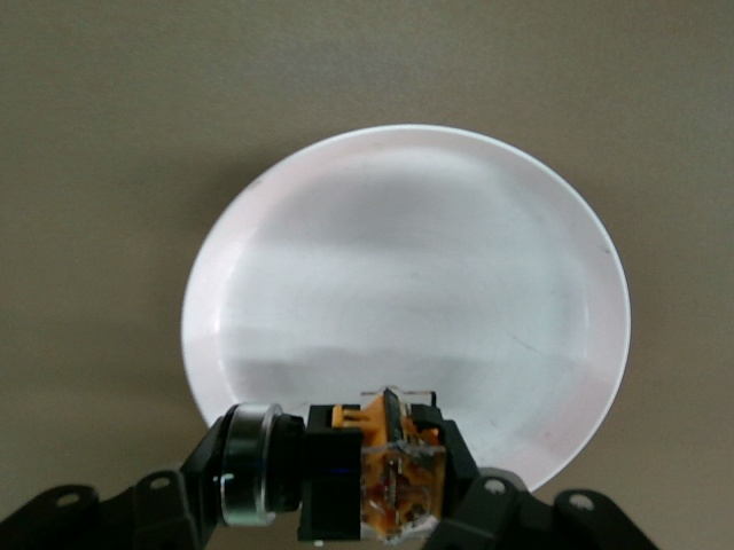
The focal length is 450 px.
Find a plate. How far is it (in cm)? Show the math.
Pixel: (408, 257)
Endpoints: (200, 248), (628, 337)
Apparent size = sqrt((628 - 200)^2 + (337 - 248)^2) = 437 px
True size ≈ 17.4 cm
Depth = focal length * true size / apparent size = 450 * 17.4 / 437 = 17.9 cm
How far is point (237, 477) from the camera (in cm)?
12.0
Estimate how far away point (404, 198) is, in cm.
18.3
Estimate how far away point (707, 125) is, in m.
0.18
